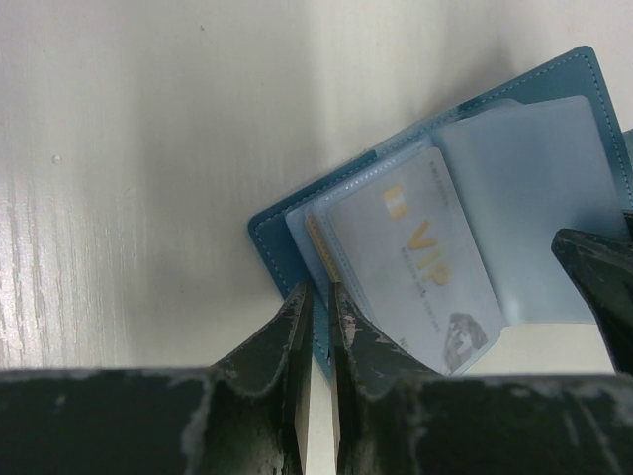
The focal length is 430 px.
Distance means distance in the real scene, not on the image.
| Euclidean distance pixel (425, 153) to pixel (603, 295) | 8 cm |
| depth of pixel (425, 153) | 16 cm |
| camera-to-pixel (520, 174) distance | 16 cm |
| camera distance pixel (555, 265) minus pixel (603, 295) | 3 cm |
